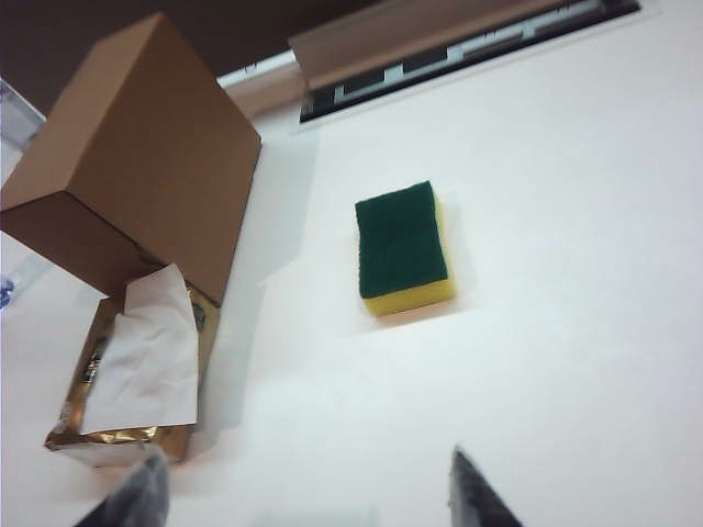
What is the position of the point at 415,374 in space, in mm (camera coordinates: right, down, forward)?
(42, 81, 360)

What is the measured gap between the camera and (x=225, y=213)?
50.7 cm

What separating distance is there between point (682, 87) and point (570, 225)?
16.3 centimetres

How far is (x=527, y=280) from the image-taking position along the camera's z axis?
367 mm

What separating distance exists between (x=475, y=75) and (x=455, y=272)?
249 mm

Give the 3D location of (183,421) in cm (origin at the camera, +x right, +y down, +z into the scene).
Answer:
(-12.8, 11.8, 37.1)

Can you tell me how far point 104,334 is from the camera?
41.8 cm

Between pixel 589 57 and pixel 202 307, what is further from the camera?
pixel 589 57

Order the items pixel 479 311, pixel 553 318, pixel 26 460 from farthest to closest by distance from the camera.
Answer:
1. pixel 26 460
2. pixel 479 311
3. pixel 553 318

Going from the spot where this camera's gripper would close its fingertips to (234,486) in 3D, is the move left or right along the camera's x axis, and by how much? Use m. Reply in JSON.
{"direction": "left", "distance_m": 0.081}

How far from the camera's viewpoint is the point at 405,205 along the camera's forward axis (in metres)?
0.418

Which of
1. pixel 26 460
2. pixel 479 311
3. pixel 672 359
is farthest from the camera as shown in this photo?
pixel 26 460

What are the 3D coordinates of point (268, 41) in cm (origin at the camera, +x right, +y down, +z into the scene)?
(-11.7, -29.0, 65.9)

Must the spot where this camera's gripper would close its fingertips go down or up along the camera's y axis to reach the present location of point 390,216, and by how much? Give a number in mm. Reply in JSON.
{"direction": "up", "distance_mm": 75}

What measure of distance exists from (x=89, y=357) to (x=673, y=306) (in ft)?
1.415

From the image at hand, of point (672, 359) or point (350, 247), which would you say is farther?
point (350, 247)

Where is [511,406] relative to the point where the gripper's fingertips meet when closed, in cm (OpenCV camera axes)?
(10.7, 5.6, 22.6)

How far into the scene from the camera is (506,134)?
460 millimetres

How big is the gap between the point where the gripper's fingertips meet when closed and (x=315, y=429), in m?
0.285

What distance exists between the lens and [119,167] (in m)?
0.393

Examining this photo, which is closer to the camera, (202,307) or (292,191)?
(202,307)

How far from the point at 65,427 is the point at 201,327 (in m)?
0.123

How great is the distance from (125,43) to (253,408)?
0.360 metres

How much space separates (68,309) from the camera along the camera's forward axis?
1.878ft

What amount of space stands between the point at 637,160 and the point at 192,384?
15.15 inches

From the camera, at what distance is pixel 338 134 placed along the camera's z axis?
0.561m

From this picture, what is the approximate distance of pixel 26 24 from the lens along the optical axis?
2.098 ft
